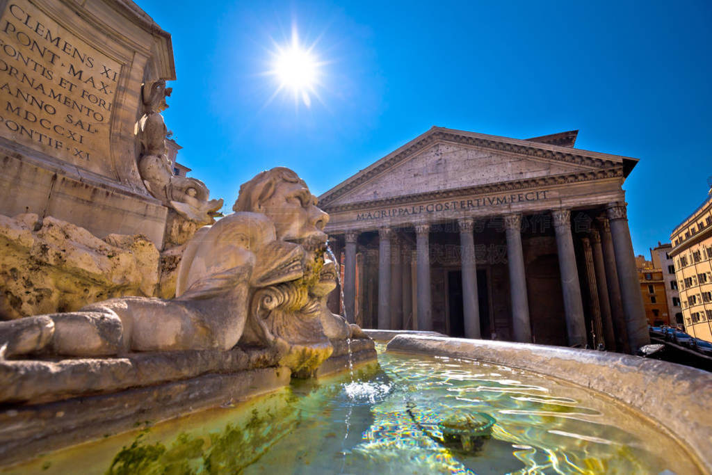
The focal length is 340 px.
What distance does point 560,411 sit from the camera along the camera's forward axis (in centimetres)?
209

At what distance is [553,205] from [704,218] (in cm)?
3591

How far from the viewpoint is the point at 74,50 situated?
323 centimetres

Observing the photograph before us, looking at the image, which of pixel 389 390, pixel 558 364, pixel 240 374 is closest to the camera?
pixel 240 374

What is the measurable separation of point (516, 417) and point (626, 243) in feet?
52.3

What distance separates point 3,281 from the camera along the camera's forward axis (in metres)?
2.49

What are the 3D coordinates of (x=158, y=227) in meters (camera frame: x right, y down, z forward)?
(-1.99, -0.10, 3.46)

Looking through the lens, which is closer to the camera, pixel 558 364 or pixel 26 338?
pixel 26 338

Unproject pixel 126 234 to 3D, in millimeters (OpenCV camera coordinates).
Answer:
(-2118, -26, 3174)

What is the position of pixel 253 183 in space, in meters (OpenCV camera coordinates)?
(-0.84, -0.44, 2.80)

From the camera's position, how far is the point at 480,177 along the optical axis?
17297 mm

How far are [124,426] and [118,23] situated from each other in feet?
13.2

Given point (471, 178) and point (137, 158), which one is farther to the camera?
point (471, 178)

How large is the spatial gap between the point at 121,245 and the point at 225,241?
1.57 m

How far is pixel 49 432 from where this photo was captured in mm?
1038

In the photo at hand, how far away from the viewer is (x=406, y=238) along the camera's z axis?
22219 millimetres

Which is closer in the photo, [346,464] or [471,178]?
[346,464]

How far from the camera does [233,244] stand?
2.16 meters

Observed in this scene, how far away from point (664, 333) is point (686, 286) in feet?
98.7

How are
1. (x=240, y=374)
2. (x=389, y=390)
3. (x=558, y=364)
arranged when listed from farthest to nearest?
(x=558, y=364), (x=389, y=390), (x=240, y=374)

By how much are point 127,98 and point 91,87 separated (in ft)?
1.06

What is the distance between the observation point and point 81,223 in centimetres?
295

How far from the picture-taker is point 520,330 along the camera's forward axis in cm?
1503
